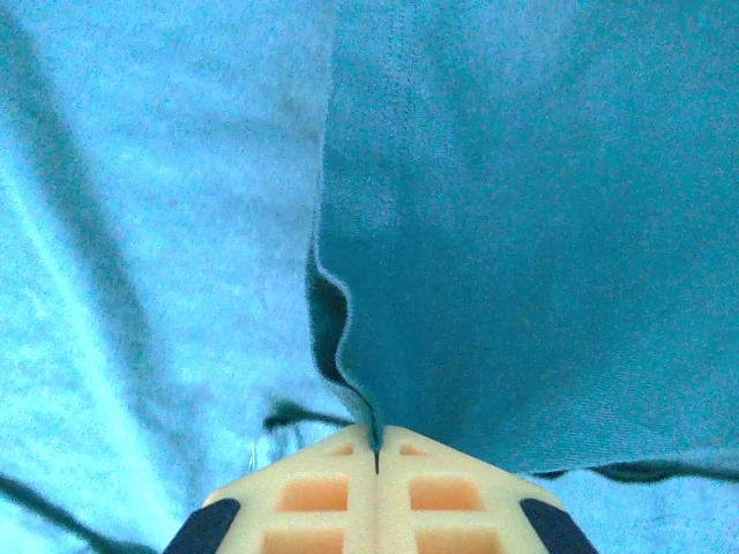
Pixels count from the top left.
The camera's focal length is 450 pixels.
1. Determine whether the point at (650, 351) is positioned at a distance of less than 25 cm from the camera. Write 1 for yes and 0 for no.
1
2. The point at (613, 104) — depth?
14.9 cm.
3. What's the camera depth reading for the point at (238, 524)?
5.7 cm.
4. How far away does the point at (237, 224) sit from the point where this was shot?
15.6 cm.
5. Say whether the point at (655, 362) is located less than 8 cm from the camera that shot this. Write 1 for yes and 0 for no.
0
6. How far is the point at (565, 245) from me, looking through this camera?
16.0 cm.
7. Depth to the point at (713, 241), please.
15.7 cm.
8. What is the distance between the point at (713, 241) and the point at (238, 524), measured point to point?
17.5 cm.
